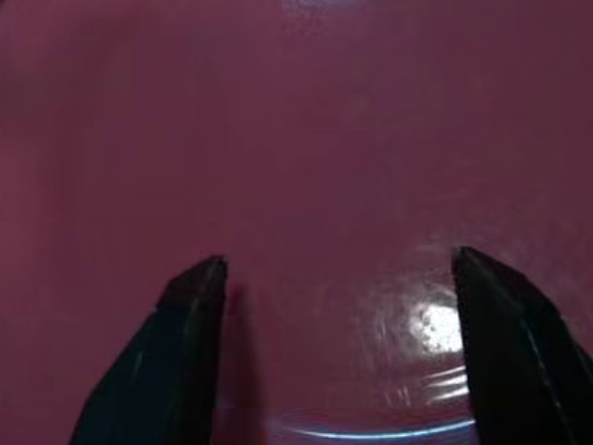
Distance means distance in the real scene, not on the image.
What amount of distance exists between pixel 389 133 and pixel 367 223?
2.1 cm

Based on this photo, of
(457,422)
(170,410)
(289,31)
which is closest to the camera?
(170,410)

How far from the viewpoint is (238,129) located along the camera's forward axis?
0.142 meters

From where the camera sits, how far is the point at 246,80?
0.148 metres

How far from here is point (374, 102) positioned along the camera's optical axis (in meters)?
0.135

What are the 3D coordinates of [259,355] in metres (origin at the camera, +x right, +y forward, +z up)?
(-0.007, 0.120, -0.026)

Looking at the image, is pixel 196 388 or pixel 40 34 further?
pixel 40 34

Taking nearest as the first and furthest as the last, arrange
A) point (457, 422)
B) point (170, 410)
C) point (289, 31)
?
point (170, 410) → point (457, 422) → point (289, 31)

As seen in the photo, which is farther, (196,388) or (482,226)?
(482,226)

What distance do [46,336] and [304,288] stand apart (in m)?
0.057

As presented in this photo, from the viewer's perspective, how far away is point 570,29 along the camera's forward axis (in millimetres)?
131

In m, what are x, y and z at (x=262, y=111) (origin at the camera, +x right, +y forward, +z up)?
(-0.008, 0.143, 0.026)

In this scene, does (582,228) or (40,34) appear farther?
(40,34)

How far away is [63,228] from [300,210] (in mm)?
58

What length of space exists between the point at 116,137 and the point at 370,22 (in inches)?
2.74

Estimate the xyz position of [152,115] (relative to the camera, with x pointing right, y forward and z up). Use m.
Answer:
(-0.036, 0.151, 0.027)

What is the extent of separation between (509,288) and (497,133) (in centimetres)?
4.8

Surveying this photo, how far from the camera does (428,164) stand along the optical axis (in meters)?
0.127

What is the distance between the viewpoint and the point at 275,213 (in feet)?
0.428

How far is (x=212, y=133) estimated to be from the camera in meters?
0.144

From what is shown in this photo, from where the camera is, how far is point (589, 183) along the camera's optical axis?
11.7 centimetres

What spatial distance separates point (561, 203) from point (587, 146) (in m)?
0.014

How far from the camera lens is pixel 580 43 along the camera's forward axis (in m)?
0.129
